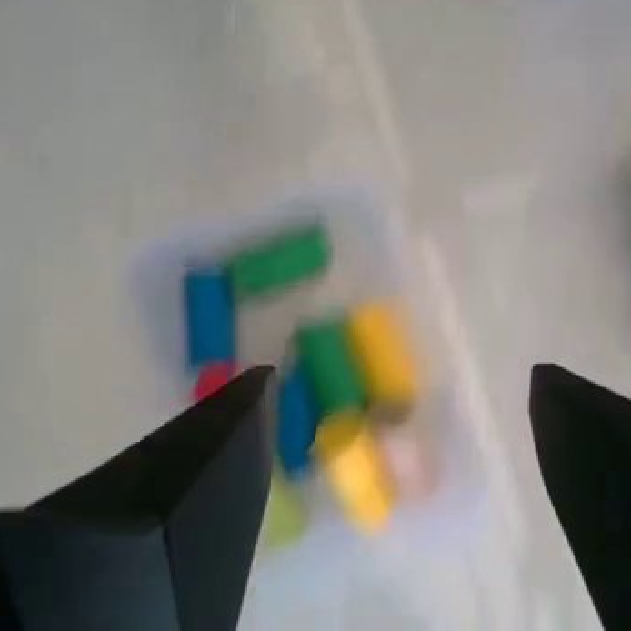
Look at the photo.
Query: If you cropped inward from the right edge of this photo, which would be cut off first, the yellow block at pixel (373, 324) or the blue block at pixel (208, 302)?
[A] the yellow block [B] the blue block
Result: A
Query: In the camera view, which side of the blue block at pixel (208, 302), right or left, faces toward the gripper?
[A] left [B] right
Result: B
